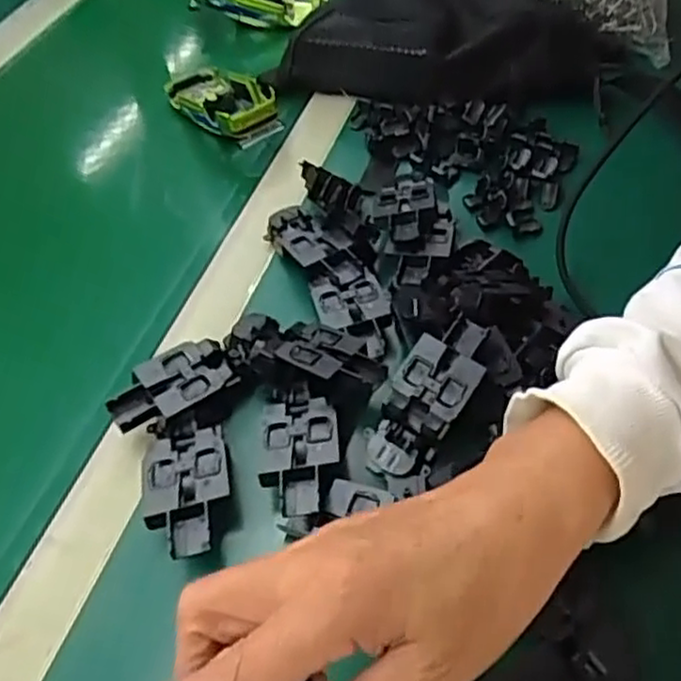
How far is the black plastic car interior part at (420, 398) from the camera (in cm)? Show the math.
Endpoints: (473, 323), (374, 472)
Actual size ≈ 10.4 cm
Size in pixels = √((473 - 374)² + (472 - 323)²) = 179 px
Focal length ≈ 710 px
Distance from the camera = focal length · actual size / size in pixels = 710 · 10.4 / 179 = 41.3 cm
